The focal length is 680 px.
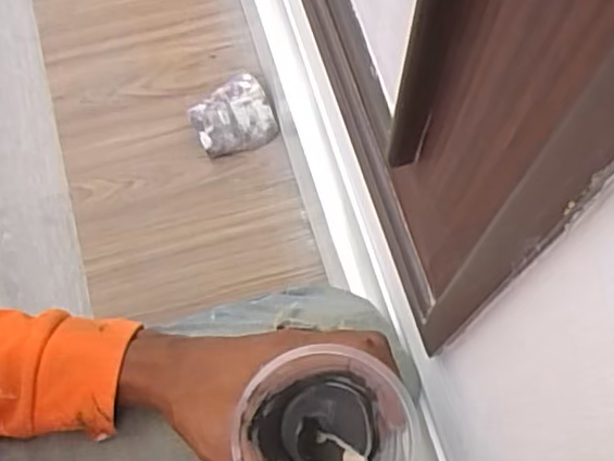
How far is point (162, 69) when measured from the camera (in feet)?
3.331

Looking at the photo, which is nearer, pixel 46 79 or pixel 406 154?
pixel 406 154

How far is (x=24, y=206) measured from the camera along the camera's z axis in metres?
0.935

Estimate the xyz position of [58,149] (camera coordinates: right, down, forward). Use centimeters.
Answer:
(-35.4, -11.5, 96.9)

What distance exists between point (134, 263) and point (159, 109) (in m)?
0.238

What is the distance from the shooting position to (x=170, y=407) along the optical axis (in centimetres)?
40.4

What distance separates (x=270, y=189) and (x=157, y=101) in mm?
223

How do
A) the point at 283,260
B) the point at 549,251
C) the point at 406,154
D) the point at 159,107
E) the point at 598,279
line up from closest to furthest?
the point at 598,279 < the point at 549,251 < the point at 406,154 < the point at 283,260 < the point at 159,107

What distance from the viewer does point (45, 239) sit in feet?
2.997

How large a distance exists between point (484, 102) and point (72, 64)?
898mm

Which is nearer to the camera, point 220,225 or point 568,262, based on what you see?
point 568,262

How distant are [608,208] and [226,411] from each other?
26.0 centimetres

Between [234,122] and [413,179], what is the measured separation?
57.9cm

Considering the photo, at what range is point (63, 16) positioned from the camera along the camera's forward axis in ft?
3.470

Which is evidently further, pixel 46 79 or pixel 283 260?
pixel 46 79

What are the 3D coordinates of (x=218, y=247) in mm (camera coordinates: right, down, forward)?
(-117, 22, 900)

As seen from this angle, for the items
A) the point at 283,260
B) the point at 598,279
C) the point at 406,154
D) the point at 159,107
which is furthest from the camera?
the point at 159,107

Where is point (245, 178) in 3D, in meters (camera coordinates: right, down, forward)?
(-0.086, -0.072, 0.943)

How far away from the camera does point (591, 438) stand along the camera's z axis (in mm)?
232

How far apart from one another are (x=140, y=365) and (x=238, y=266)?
1.555 ft

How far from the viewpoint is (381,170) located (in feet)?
1.460

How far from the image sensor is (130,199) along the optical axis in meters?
0.938

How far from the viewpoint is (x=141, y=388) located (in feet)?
1.364
